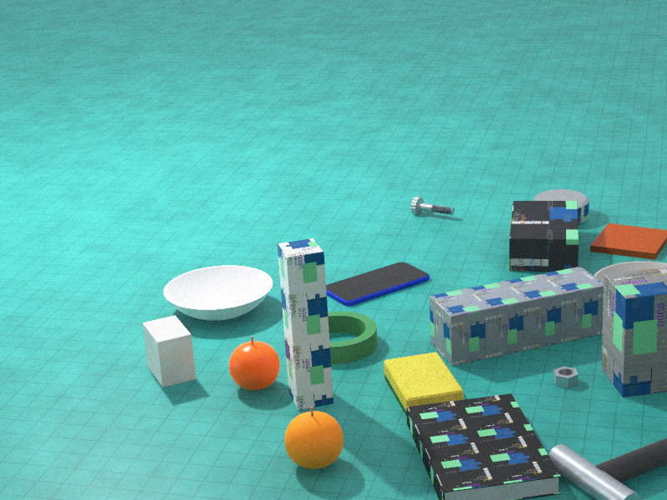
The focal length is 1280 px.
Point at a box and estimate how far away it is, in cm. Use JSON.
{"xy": [516, 315], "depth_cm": 154.4}
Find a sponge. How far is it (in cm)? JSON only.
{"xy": [421, 380], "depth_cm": 145.8}
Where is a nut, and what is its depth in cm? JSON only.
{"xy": [565, 377], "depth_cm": 147.0}
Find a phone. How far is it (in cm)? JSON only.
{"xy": [376, 283], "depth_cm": 176.1}
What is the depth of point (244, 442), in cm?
140.0
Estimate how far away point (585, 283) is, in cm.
157.9
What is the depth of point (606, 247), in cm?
183.1
